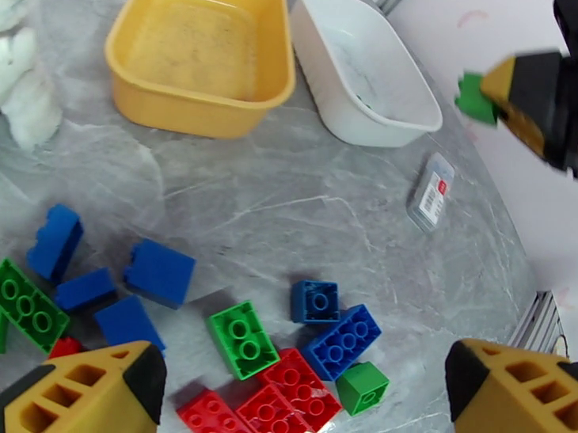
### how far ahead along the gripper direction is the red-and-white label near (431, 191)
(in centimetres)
29

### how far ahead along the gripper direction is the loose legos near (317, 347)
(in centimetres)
9

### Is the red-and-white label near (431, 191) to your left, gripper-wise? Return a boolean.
False

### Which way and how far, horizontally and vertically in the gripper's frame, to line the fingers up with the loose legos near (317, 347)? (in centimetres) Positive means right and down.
[1, 12]

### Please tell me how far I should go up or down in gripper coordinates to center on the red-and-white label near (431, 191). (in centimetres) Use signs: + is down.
8

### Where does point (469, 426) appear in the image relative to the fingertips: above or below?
Below

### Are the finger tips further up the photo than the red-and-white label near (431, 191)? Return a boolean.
False

